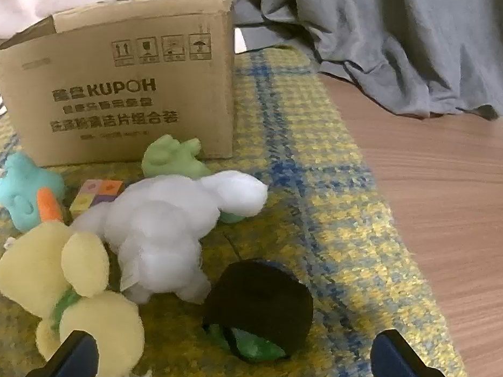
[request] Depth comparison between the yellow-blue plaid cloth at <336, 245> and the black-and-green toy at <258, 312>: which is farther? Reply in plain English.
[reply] Checking the yellow-blue plaid cloth at <336, 245> against the black-and-green toy at <258, 312>, the farther from the camera turns out to be the yellow-blue plaid cloth.
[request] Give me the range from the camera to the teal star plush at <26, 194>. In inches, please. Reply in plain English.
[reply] The teal star plush at <26, 194> lies at roughly 9.1 in from the camera.
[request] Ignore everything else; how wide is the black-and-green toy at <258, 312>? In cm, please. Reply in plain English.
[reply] The real width of the black-and-green toy at <258, 312> is roughly 6.0 cm.
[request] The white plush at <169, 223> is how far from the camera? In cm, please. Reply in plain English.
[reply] The white plush at <169, 223> lies at roughly 19.4 cm from the camera.
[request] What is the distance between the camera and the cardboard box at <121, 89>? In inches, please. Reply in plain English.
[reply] The z-distance from the camera to the cardboard box at <121, 89> is 10.1 in.
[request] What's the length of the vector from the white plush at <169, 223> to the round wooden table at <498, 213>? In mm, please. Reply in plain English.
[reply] The round wooden table at <498, 213> lies at a distance from the white plush at <169, 223> of about 344 mm.
